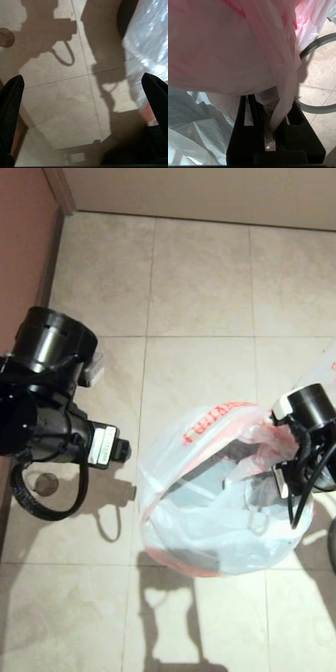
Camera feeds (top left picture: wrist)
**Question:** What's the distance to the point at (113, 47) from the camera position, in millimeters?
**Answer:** 488

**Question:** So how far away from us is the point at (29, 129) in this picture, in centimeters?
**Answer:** 64.0

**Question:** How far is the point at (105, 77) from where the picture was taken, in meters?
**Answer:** 0.535

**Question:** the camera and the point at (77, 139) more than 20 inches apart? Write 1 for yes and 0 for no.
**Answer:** 1

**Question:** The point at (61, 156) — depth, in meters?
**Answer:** 0.726

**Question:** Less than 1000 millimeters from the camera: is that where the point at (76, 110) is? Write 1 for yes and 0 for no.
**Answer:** 1

